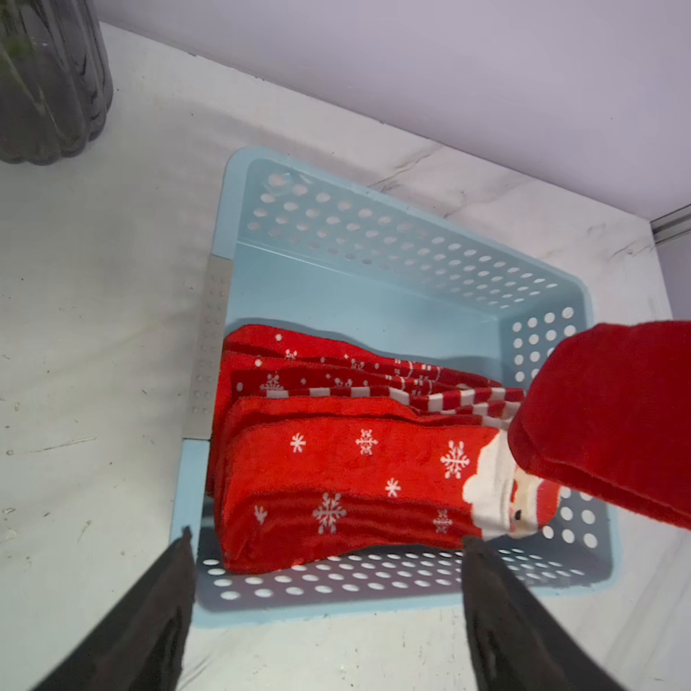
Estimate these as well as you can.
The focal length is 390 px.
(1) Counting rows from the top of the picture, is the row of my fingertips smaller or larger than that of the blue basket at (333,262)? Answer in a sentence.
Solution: The row number is larger for the fingertips.
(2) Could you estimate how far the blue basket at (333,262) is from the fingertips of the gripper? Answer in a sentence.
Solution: It's 230 mm.
